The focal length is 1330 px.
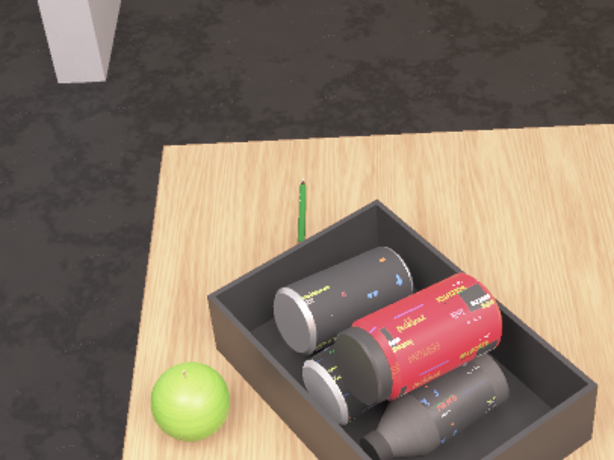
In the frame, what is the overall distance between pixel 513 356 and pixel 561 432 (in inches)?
4.06

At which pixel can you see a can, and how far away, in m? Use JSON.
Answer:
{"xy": [339, 298], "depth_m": 1.211}

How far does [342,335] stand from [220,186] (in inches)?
14.88

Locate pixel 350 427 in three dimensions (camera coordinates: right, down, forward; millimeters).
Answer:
(39, 177, 1197)

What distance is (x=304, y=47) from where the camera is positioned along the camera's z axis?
2.753 meters

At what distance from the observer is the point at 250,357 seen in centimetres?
120.5

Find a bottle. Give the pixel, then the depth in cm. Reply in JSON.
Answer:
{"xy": [437, 410], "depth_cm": 114.0}

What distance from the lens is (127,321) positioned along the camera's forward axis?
2.242 m

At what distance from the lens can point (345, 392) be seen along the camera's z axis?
1.157 meters

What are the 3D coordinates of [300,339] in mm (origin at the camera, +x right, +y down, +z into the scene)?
(-6, 100, 1217)

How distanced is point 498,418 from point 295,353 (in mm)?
202

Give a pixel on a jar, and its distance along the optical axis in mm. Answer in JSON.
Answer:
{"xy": [418, 339], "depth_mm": 1101}

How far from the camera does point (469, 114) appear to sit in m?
2.563

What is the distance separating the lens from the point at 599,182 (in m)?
1.405

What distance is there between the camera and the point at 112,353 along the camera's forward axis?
86.39 inches

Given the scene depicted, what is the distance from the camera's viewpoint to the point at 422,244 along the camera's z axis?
1.254m

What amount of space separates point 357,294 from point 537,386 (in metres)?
0.182
